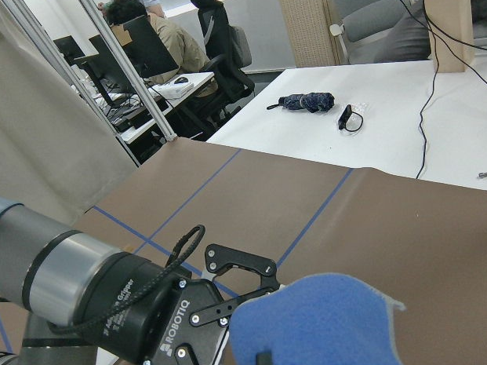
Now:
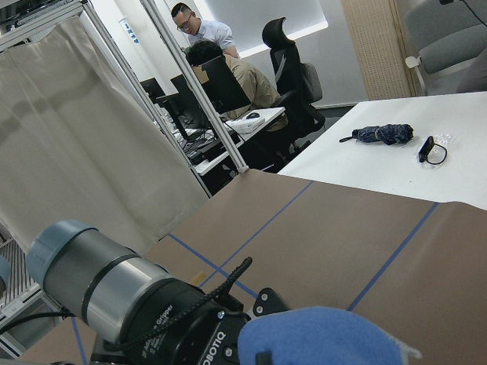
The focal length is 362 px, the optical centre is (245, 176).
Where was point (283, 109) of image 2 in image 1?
[212, 74]
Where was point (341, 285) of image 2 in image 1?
[266, 248]
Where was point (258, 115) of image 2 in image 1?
[186, 80]
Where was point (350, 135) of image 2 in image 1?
[276, 102]
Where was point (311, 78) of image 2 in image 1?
[240, 42]
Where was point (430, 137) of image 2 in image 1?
[349, 106]
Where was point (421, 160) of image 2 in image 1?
[340, 127]
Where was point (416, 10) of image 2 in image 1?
out of view
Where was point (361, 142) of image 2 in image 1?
[286, 109]
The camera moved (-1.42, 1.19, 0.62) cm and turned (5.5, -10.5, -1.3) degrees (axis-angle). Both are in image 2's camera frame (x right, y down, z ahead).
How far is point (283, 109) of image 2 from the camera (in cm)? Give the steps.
Same point in image 1: (212, 74)
Lens distortion: small
Without the rotation = (212, 74) rotated by (-5.5, 10.5, 1.3) degrees = (280, 111)
Disparity in x = 280 - 283 = -3 px, too small to triangulate
Depth by eye ≈ 232.4 cm
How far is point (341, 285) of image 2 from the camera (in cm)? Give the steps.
Same point in image 1: (266, 248)
Lens distortion: small
Without the rotation = (266, 248) rotated by (-5.5, 10.5, 1.3) degrees = (333, 289)
Disparity in x = 333 - 341 = -8 px, too small to triangulate
Depth by eye ≈ 73.5 cm
